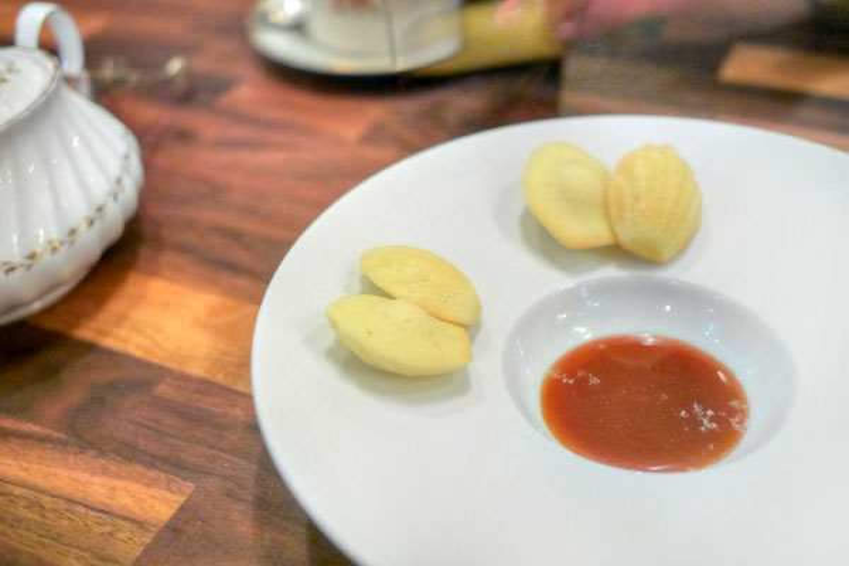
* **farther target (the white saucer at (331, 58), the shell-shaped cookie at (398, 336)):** the white saucer
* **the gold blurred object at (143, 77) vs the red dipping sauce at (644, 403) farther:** the gold blurred object
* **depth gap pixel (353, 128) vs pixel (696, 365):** 17.0 centimetres
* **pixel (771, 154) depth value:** 52.7 centimetres
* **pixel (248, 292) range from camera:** 55.8 centimetres
